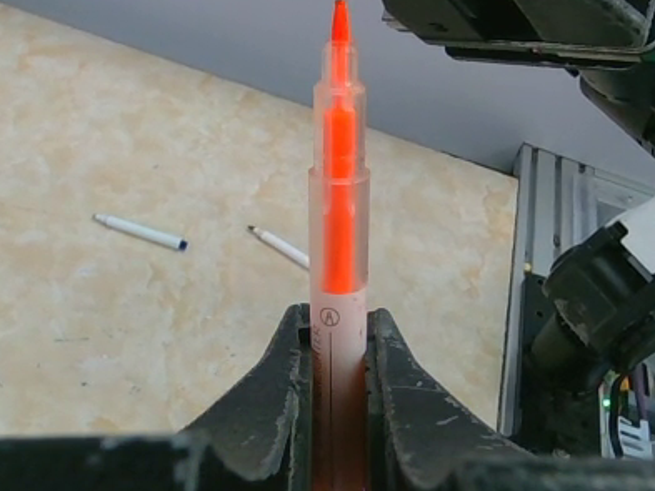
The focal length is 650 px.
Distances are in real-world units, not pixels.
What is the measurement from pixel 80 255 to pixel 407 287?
0.28 meters

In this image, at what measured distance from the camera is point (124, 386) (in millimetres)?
472

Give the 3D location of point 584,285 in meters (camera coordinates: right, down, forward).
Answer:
(0.182, 0.028, 0.456)

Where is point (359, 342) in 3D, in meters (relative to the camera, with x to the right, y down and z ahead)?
(0.006, 0.017, 0.114)

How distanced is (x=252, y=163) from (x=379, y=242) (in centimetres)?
15.2

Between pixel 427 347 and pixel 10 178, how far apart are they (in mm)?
394

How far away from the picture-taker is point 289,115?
72.2 cm

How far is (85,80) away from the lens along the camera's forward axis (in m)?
0.69

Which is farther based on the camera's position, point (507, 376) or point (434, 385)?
point (507, 376)

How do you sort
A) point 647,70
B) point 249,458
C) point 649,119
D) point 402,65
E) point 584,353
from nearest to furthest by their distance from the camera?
point 249,458, point 647,70, point 649,119, point 584,353, point 402,65

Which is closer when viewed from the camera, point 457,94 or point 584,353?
point 584,353

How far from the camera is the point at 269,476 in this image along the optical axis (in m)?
0.06

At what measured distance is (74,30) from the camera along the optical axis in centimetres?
74.7

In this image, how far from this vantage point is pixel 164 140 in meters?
0.65

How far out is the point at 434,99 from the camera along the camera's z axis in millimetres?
753

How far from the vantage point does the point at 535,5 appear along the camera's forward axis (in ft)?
0.40

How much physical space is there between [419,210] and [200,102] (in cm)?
26.3

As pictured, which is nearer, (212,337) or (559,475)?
(559,475)

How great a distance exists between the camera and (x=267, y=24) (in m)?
0.74

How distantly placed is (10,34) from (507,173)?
59.3 cm

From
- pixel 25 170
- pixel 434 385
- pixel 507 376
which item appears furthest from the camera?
pixel 25 170

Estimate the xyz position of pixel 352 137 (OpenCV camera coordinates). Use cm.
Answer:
(0.4, -1.7, 10.3)

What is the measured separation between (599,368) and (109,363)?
37.5cm
